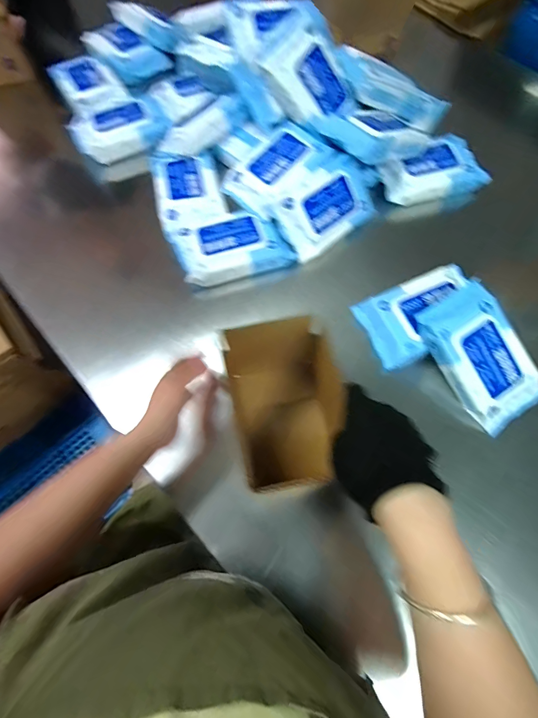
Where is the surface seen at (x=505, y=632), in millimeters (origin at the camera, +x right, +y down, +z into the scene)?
(157, 182, 238)

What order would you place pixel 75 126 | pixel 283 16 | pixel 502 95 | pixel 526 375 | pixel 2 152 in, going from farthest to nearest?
pixel 502 95
pixel 2 152
pixel 75 126
pixel 283 16
pixel 526 375

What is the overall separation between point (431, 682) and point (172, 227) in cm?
61.5

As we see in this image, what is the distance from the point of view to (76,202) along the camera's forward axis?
1164 millimetres

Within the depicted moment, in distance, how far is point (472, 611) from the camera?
0.798ft

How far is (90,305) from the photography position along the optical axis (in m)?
1.53

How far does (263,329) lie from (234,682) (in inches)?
11.17

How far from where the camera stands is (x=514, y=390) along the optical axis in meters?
0.47

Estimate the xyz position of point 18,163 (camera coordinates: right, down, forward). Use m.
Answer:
(-0.671, -0.522, 0.958)

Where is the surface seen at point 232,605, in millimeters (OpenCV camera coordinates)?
(-28, 190, 277)

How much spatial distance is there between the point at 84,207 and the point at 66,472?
3.717 feet

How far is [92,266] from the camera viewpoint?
1.41 metres

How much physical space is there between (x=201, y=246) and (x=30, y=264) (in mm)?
1089

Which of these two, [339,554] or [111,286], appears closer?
[339,554]

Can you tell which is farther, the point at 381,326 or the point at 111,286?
the point at 111,286

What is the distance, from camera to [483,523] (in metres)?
0.50

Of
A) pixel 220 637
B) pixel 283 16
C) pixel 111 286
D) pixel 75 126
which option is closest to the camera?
pixel 220 637

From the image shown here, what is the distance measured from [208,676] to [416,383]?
45.6cm

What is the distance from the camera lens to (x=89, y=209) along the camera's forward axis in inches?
47.27

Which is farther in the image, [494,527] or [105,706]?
[494,527]

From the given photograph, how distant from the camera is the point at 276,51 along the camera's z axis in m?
0.53

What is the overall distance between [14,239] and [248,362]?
1.16 metres

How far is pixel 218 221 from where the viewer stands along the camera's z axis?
1.879ft
